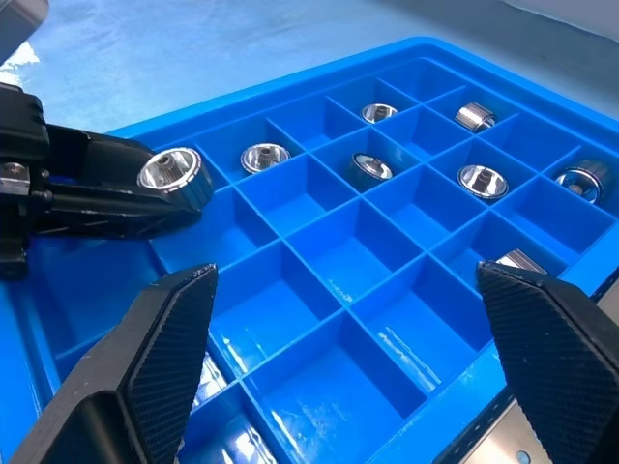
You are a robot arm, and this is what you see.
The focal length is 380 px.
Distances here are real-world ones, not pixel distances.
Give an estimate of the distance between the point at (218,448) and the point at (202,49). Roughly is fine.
0.41 m
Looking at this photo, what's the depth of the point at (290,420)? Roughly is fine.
0.17 m
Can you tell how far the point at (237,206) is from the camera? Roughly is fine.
0.22 m
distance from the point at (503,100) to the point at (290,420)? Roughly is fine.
0.25 m
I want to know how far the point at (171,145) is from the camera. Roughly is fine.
0.23 m
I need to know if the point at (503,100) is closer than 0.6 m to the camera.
yep
